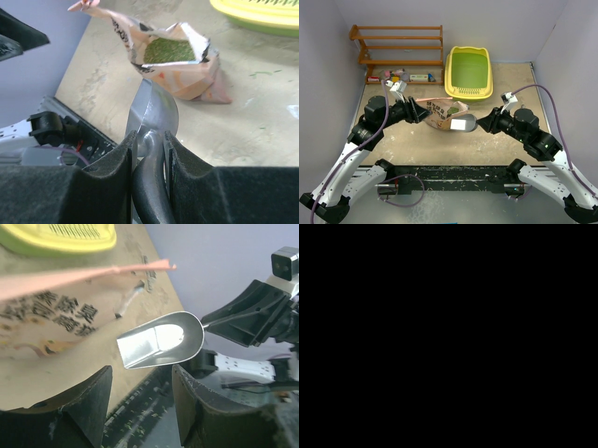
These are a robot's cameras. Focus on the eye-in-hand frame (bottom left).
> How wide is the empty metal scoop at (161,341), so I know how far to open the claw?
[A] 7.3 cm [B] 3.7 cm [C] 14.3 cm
[A]
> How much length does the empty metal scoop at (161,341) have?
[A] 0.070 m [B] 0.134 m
[B]
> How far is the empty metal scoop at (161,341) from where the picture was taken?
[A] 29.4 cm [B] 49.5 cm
[A]
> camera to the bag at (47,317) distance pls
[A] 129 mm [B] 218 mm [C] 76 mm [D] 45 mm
[B]
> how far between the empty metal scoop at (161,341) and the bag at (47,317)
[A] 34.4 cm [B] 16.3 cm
[B]
